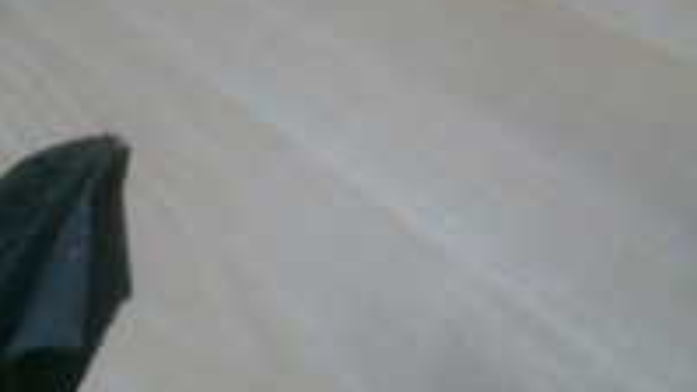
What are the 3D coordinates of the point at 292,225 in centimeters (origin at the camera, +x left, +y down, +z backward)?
(1.4, 0.7, -18.8)

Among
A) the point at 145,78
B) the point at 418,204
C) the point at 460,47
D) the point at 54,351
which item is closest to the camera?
the point at 54,351

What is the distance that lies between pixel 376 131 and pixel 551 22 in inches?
2.32

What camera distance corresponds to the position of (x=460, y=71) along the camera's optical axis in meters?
0.205

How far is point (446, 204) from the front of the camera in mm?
182

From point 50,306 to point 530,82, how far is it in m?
0.149

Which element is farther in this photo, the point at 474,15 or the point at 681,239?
the point at 474,15

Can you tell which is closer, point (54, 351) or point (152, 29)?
point (54, 351)

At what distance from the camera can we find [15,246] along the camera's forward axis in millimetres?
71

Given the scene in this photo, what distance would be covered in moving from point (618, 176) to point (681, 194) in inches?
0.55

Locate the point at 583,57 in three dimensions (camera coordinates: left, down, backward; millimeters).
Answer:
(-62, -37, -199)

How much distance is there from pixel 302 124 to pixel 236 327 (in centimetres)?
6.0

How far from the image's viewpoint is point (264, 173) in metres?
0.200

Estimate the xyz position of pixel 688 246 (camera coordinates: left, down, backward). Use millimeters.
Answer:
(-72, 10, -162)

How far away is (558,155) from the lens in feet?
0.601

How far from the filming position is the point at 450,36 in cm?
21.4

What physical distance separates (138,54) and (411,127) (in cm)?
9.7

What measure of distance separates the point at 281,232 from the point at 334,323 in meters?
0.029

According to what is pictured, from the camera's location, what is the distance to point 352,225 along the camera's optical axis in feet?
0.605

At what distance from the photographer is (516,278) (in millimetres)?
167

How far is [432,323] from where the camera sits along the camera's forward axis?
0.166 metres

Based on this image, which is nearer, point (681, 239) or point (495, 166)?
point (681, 239)

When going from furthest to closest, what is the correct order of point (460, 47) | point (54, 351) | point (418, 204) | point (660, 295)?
point (460, 47)
point (418, 204)
point (660, 295)
point (54, 351)
